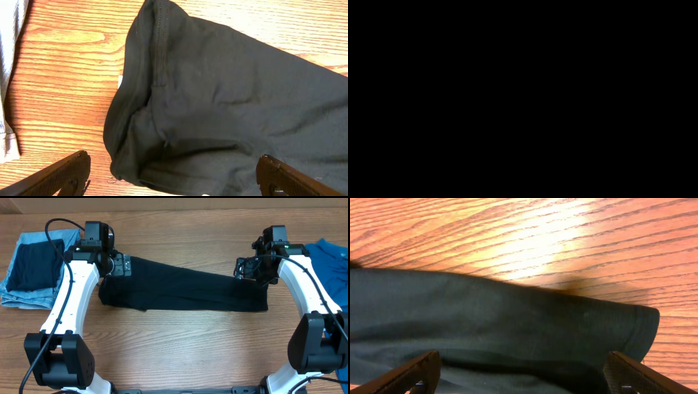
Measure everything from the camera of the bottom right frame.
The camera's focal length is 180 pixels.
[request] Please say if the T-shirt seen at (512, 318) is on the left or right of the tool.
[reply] Left for the T-shirt seen at (512, 318).
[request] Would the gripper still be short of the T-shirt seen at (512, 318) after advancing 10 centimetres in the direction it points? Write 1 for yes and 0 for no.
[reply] 0
